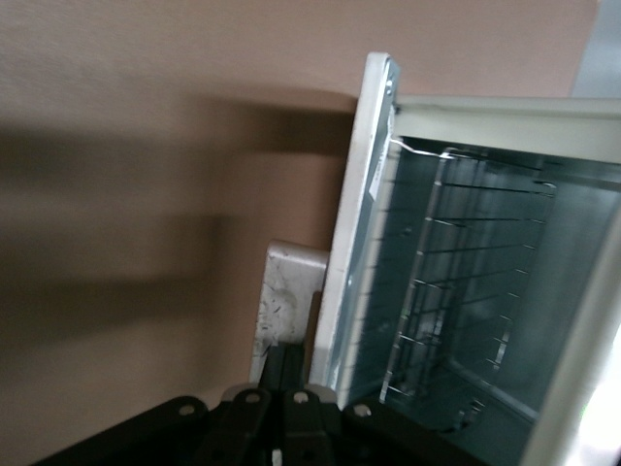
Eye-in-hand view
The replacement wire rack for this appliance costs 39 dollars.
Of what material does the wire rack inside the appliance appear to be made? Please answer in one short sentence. The wire rack appears to be made of metal.
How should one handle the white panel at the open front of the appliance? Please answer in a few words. Move it slowly and gently.
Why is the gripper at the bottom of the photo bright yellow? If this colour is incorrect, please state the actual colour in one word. Black
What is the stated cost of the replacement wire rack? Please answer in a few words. 39 dollars
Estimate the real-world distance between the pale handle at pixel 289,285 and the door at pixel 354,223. approximately 4.0cm
